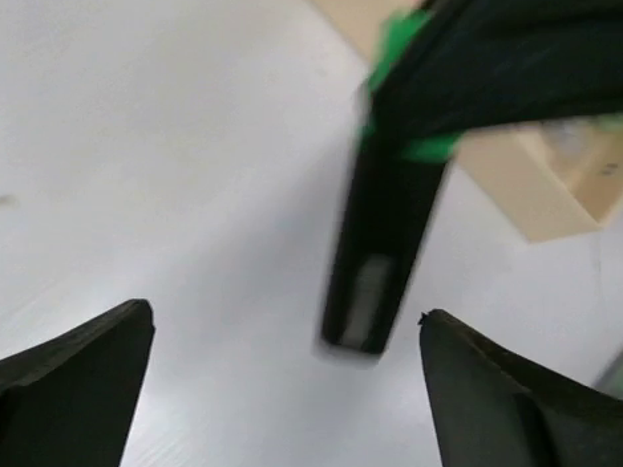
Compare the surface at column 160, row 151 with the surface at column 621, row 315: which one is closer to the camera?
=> The surface at column 160, row 151.
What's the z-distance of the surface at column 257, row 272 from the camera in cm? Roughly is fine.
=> 36 centimetres.
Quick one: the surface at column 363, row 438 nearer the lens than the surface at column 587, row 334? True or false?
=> True.
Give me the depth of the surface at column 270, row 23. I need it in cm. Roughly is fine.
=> 39 centimetres.
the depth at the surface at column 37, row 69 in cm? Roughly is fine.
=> 35 centimetres.
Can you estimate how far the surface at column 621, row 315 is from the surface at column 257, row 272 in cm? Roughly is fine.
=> 30 centimetres.
